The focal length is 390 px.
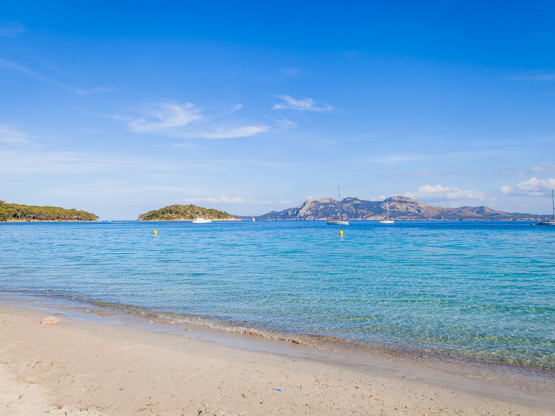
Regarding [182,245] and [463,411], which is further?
[182,245]

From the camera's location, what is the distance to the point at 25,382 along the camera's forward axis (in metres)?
6.99

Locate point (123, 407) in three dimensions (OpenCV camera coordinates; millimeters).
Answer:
(-2358, 3063, 6005)

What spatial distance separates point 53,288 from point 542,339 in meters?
20.0

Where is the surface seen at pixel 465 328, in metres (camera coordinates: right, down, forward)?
(5.48, 3.54, 11.19)

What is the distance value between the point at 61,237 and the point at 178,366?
229 ft

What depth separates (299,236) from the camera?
71227 mm

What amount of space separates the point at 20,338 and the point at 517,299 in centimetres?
1668

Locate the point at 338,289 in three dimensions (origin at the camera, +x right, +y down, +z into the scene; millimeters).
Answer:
(2773, 3723, 17683)

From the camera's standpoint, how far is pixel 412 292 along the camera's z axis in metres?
16.7

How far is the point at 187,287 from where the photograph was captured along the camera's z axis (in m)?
18.6

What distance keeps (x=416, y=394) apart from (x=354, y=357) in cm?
229

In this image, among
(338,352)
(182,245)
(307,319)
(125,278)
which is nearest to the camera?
(338,352)

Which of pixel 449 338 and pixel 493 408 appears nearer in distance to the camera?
pixel 493 408

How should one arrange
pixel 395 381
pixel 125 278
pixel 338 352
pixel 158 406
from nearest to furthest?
pixel 158 406 < pixel 395 381 < pixel 338 352 < pixel 125 278

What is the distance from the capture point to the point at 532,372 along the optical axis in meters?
7.99

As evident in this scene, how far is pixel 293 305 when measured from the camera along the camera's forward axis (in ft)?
47.2

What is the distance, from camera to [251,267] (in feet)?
83.6

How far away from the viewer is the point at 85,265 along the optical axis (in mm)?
27944

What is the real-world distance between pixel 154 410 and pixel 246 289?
11.8 m

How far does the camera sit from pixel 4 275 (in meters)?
23.5

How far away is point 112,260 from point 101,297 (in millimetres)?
15505

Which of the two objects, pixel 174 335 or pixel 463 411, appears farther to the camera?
pixel 174 335
